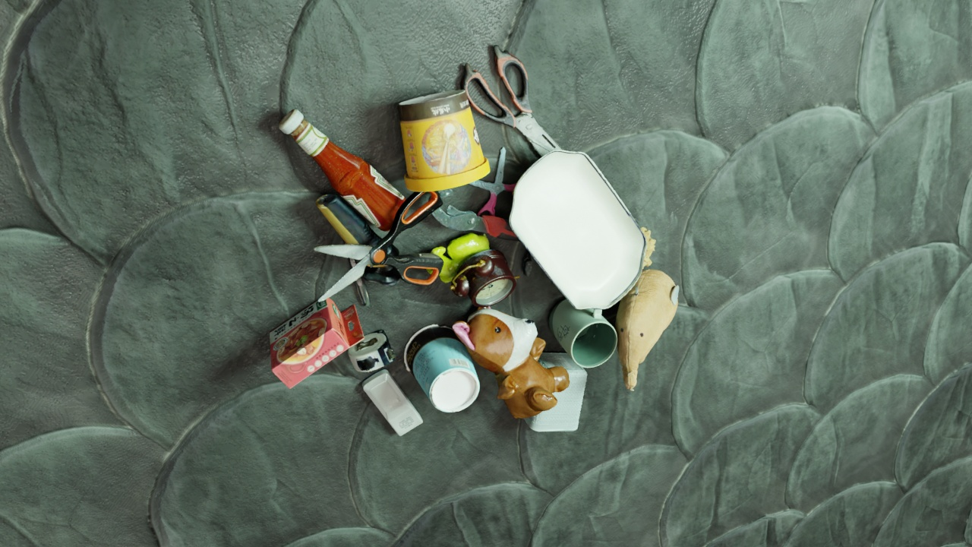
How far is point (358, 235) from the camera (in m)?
0.959
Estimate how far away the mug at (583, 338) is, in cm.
114.4
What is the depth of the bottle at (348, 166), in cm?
94.9
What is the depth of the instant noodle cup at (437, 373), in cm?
109.5
